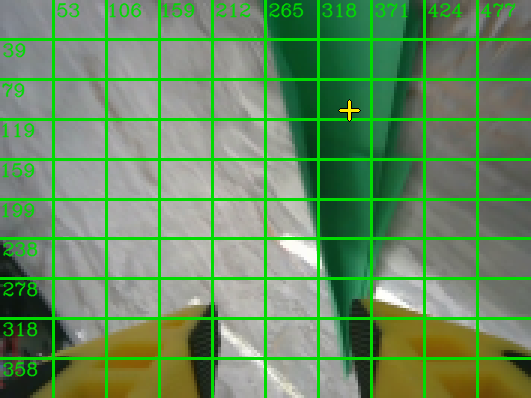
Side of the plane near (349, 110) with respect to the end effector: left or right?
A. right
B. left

A.

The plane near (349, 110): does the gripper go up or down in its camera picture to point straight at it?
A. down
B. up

B.

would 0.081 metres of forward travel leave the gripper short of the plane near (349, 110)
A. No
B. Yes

A.

